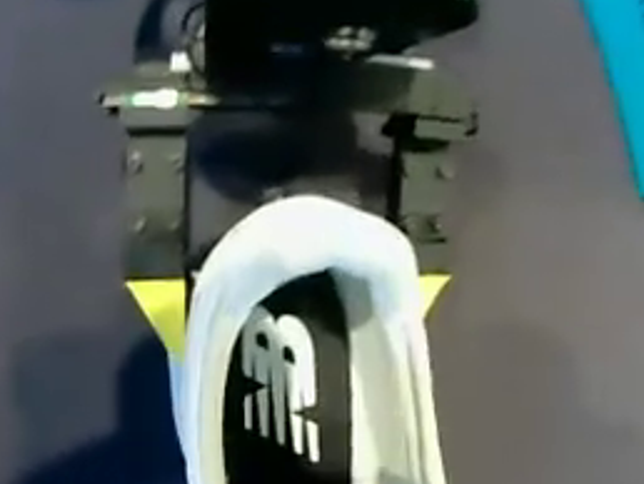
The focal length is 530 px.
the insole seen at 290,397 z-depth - 18.7cm
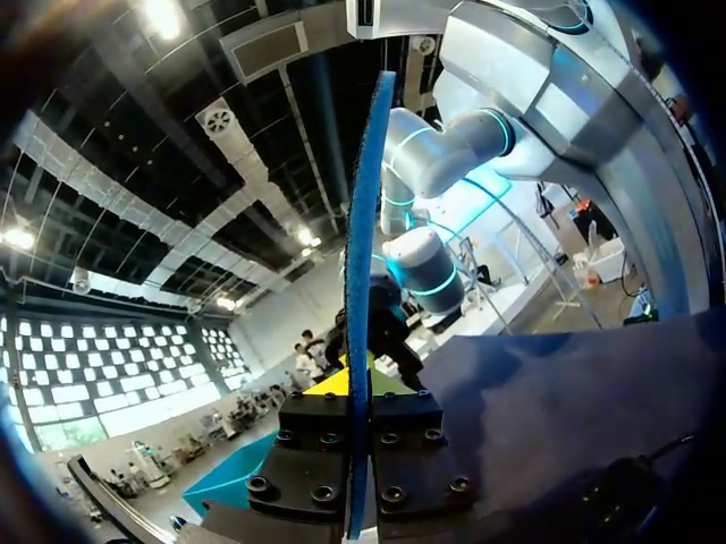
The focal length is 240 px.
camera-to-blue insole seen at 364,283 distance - 7.7cm
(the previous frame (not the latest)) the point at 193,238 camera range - 22.5cm
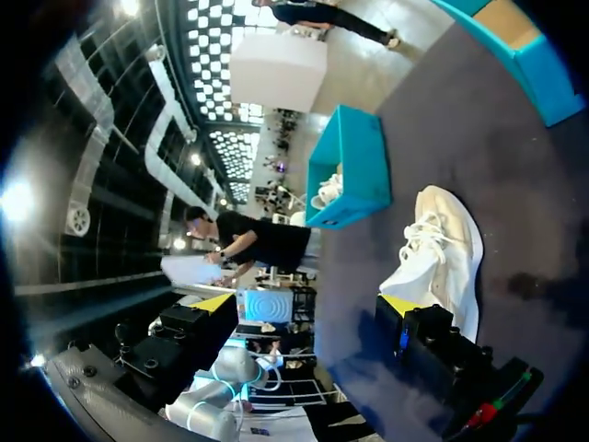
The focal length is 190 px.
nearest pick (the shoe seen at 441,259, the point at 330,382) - The shoe seen at 441,259
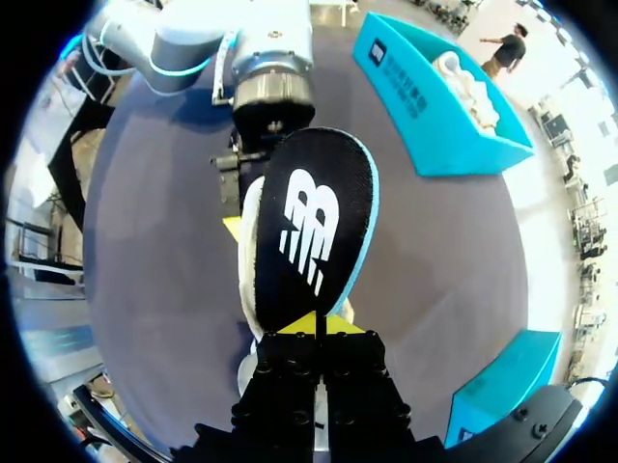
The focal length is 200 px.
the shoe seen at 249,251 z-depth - 16.6cm
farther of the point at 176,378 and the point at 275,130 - The point at 176,378
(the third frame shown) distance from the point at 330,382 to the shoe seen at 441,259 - 312.4cm
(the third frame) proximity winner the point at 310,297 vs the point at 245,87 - The point at 310,297
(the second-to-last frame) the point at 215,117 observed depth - 624.8cm
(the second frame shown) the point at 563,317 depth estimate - 151.9cm
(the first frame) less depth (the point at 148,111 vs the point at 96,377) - The point at 148,111
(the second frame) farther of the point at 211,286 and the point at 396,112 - The point at 211,286
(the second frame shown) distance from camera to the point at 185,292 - 632.2cm
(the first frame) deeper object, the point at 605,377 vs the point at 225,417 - The point at 605,377
